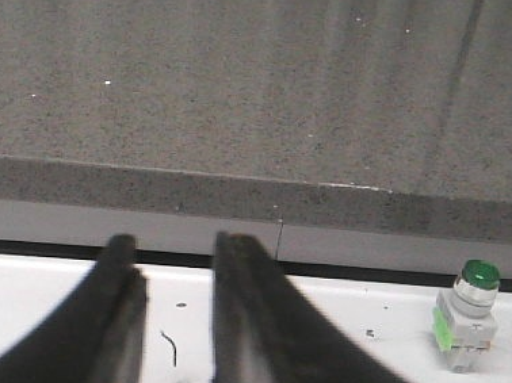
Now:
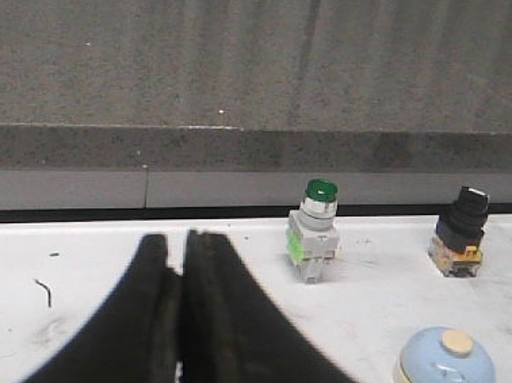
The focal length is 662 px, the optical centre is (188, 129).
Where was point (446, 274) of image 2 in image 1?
out of view
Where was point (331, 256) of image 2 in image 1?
[485, 346]
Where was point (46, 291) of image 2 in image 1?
[172, 347]
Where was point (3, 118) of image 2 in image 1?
[141, 161]
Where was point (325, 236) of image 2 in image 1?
[481, 324]
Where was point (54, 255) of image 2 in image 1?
[182, 305]
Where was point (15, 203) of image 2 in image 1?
[145, 244]
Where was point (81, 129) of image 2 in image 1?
[218, 178]
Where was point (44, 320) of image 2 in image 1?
[169, 380]
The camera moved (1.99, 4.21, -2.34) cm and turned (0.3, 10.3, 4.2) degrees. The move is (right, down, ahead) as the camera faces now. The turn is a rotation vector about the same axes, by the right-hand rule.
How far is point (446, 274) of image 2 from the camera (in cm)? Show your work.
Same point in image 1: out of view, so can't triangulate
Estimated depth ≈ 56.1 cm
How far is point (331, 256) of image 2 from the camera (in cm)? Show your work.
Same point in image 1: (485, 346)
Lens distortion: small
Corrected for the turn = (485, 346) rotated by (-0.3, -10.3, -4.2) degrees = (366, 319)
Shift in y = 319 - 256 = 63 px
Pixels from centre = 319 - 129 = 190 px
Depth = (focal length * move down - pixels from centre * move ahead) / shift = (662 * 4.21 - 190 * (-2.34)) / 63 = (2787.02 - (-444.6)) / 63 = 3231.62 / 63 = 51.3 cm
